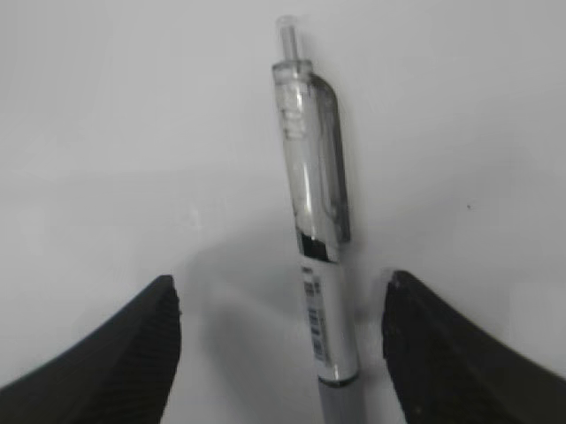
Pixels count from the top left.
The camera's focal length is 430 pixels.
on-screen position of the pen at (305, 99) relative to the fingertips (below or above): above
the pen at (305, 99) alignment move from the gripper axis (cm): 0.7 to the right, then 4.9 up
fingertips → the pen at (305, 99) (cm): 5.2
